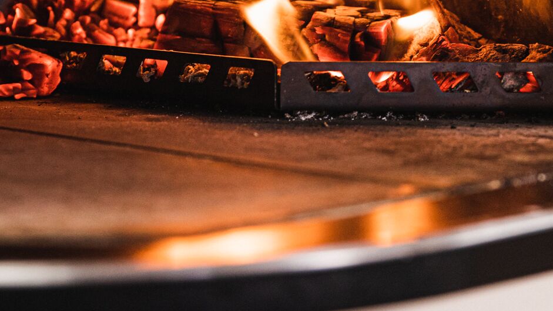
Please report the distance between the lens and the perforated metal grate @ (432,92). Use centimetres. About 101.5 cm.
